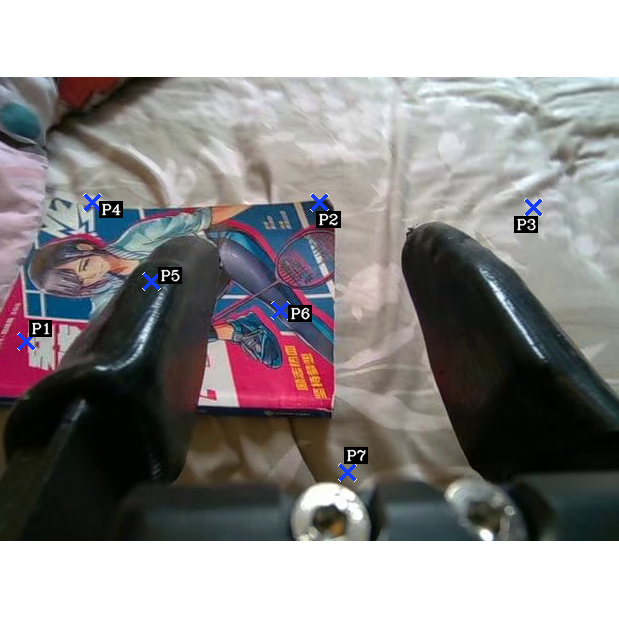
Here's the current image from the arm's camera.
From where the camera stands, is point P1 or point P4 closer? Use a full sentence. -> Weighing point P1 against point P4 for camera distance, the nearer is point P1.
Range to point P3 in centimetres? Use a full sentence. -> From where the picture was taken, point P3 is about 30.5 centimeters away.
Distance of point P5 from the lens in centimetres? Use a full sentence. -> Point P5 is at a depth of 6.6 centimeters.
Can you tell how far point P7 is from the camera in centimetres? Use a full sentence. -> Point P7 lies at roughly 21.0 centimeters from the camera.
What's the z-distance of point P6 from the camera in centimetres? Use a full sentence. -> Seen from the camera, point P6 lies at a depth of 23.7 centimeters.
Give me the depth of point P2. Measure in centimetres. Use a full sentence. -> The depth of point P2 is 27.1 centimeters.
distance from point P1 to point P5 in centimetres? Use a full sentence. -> A string stretched from point P1 to point P5 would measure 21.6 centimeters.
